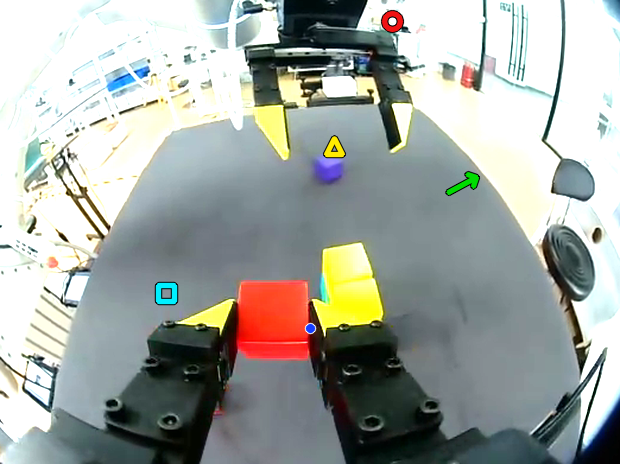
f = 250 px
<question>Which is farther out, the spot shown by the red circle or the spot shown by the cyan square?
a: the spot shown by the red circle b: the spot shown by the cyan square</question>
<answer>a</answer>
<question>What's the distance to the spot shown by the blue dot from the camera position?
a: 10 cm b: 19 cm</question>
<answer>a</answer>
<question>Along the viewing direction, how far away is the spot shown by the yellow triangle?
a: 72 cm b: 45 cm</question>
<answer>b</answer>
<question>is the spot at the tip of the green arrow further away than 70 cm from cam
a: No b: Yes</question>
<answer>a</answer>
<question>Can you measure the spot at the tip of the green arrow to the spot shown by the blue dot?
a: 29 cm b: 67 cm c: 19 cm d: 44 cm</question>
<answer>d</answer>
